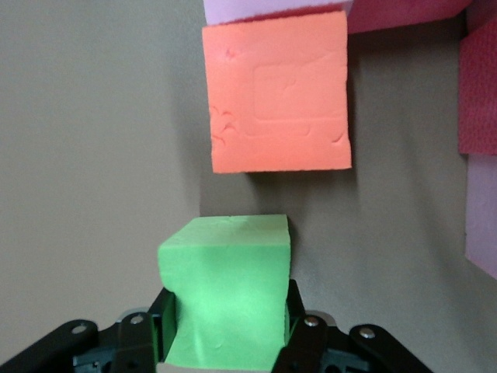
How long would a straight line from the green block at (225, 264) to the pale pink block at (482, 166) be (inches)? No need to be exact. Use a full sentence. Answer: The pale pink block at (482, 166) lies at a distance from the green block at (225, 264) of about 6 inches.
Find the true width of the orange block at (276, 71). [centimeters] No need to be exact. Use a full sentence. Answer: In reality, the orange block at (276, 71) is 6 centimeters wide.
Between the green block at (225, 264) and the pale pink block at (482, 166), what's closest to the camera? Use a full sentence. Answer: Of the two, the green block at (225, 264) and the pale pink block at (482, 166), the one nearest the camera is the green block.
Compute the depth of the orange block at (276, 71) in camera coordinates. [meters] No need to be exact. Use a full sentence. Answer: The distance from the camera to the orange block at (276, 71) is 0.12 meters.
